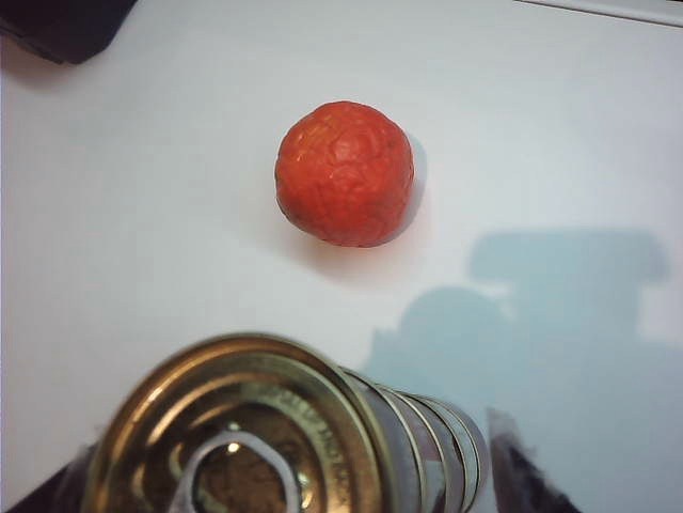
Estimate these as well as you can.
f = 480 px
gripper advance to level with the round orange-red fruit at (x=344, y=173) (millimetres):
148
